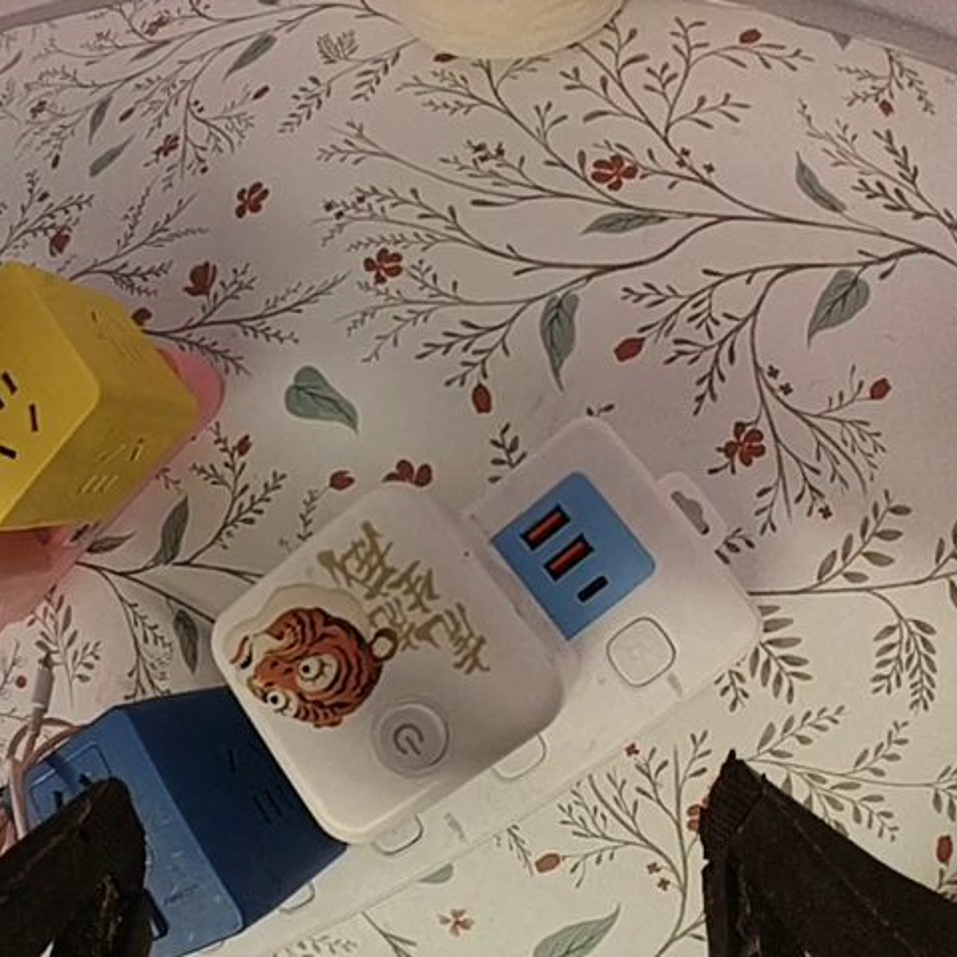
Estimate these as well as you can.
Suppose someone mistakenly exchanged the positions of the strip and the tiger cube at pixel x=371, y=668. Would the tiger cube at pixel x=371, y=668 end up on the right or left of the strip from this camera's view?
right
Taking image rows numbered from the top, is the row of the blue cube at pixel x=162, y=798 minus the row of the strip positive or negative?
positive
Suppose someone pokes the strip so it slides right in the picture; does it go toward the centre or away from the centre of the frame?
away from the centre
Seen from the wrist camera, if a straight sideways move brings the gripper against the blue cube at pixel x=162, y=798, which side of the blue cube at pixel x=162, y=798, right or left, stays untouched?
left
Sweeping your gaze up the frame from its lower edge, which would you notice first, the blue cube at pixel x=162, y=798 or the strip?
the blue cube
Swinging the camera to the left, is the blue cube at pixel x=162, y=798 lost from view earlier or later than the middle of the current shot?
later
